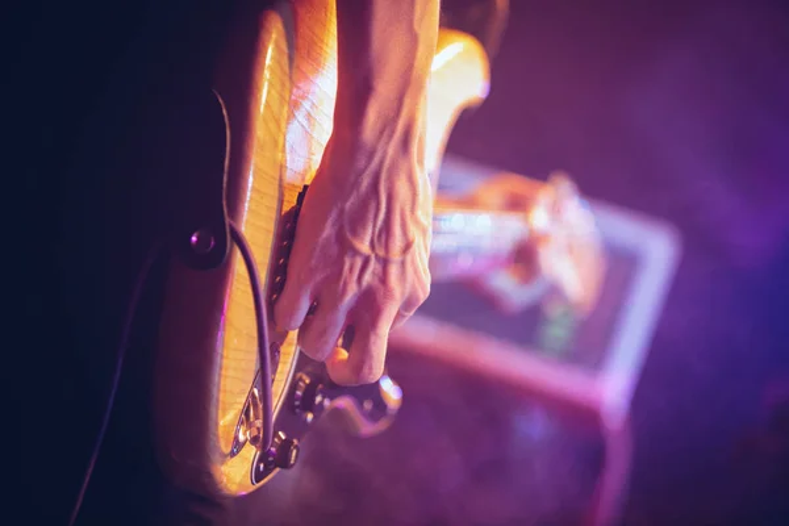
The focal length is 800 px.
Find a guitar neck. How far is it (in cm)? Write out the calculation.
Pixel: (474, 241)
Endpoints: (430, 251), (527, 226)
Span in the image = sqrt((527 - 430)**2 + (251 - 226)**2) = 100 px
Real span ~ 11.7 cm
Depth = focal length * real span / span in the image = 800 * 11.7 / 100 = 93.6 cm
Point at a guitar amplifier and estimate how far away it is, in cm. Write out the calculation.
Pixel: (549, 322)
Endpoints: (391, 338), (662, 307)
Span in the image = sqrt((662 - 391)**2 + (338 - 307)**2) = 273 px
Real span ~ 42.5 cm
Depth = focal length * real span / span in the image = 800 * 42.5 / 273 = 124.5 cm
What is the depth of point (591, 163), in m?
1.266
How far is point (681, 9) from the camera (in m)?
1.152
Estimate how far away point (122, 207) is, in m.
0.412
